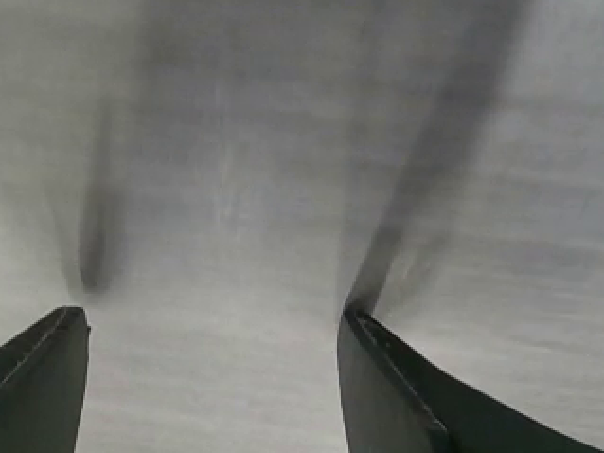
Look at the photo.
What's farther from the viewpoint: the spot at [139, 235] or the spot at [324, 48]? Answer: spot at [139, 235]
Checking: how far is the spot at [574, 101] from the spot at [118, 342] (inches)? A rough figure will do. Just the number. Answer: 4
Estimate the camera's range to the spot at [118, 342]. Give it in inches. A rough figure will do. Just the number. Answer: 6
How far off is the spot at [72, 433] from whoever took this picture (inches)? A rough figure will do. Just the number. Answer: 5
Would the spot at [574, 101] be farther from the viewpoint than the spot at [540, 292]? True or false? Answer: false
Is the separation between the spot at [205, 72] and the camera under 6 inches? True or false? Answer: true
How far is the spot at [139, 235] from the spot at [540, 292] (inches)? A rough figure will do. Just the number. Answer: 3
Tell me how far it is between the spot at [72, 433] and the spot at [205, 72]. Give it in inches. A rough figure will do. Just the number. Answer: 3
